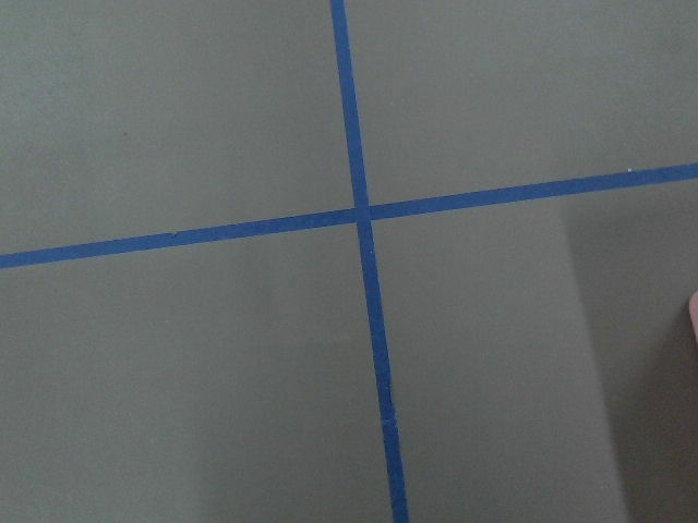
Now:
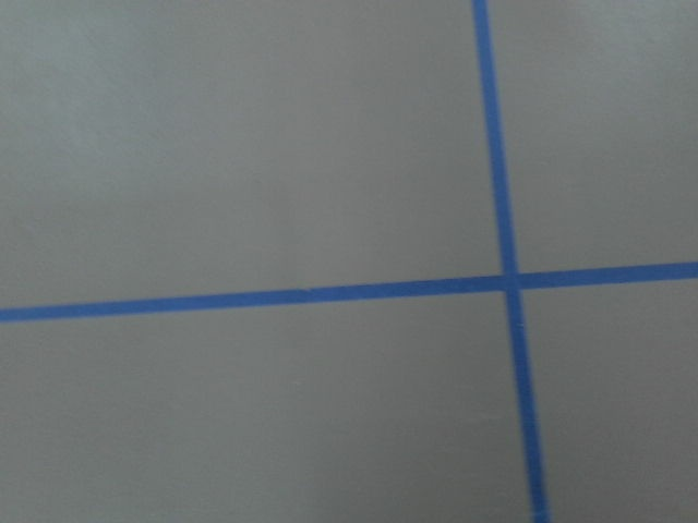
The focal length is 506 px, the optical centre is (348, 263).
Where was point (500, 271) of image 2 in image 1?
[353, 205]
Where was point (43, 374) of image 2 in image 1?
out of view
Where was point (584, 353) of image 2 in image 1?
[426, 275]
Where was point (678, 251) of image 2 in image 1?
[508, 179]
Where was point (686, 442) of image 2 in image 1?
[514, 350]
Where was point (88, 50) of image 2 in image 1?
out of view
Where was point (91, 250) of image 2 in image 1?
out of view
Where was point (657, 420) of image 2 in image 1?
[489, 331]
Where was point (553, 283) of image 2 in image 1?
[399, 213]
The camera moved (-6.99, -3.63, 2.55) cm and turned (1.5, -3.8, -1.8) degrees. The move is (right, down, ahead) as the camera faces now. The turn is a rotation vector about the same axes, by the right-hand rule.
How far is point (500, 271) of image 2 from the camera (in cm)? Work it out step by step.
In image 1: (353, 205)
Lens distortion: small
Without the rotation = (353, 205) rotated by (-1.5, 3.8, 1.8) degrees = (388, 219)
Shift in x = 388 - 500 = -112 px
Pixels from centre = 388 - 348 = 40 px
Depth = (focal length * move right - pixels from centre * move ahead) / shift = (506 * (-6.99) - 40 * 2.55) / (-112) = (-3536.94 - 102) / (-112) = -3638.94 / (-112) = 32.5 cm
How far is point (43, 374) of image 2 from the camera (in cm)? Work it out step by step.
In image 1: out of view, so can't triangulate
Depth by eye ≈ 36.9 cm
